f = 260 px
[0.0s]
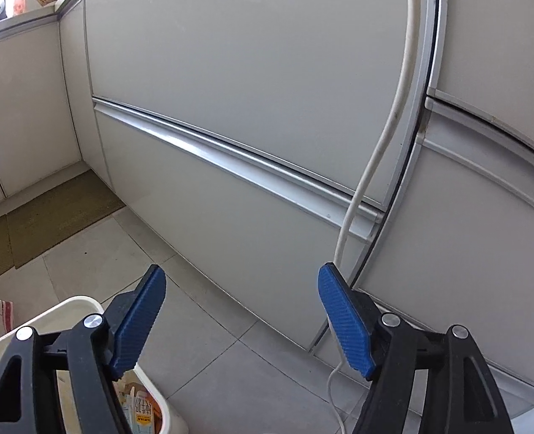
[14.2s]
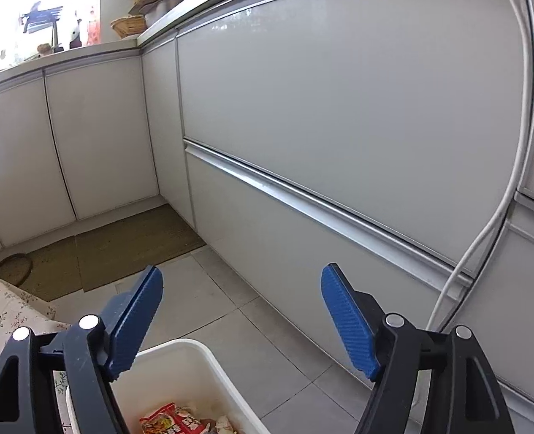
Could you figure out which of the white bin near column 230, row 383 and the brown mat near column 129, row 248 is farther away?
the brown mat

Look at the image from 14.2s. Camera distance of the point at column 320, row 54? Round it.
28 cm

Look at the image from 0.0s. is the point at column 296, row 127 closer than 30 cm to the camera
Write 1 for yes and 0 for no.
1

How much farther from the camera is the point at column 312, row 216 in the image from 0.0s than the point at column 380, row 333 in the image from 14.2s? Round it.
20 cm

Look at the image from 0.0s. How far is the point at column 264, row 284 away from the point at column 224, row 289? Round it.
15 cm

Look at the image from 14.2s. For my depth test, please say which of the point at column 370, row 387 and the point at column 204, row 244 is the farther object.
the point at column 204, row 244

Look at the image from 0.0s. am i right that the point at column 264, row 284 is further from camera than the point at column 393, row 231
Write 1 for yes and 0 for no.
1

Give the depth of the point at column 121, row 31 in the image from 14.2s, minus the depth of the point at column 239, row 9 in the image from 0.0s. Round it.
55 cm

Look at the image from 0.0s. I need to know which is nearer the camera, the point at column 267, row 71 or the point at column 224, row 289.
the point at column 267, row 71

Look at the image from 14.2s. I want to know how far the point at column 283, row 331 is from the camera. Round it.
63 cm

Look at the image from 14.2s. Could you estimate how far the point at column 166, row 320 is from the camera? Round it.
64 cm

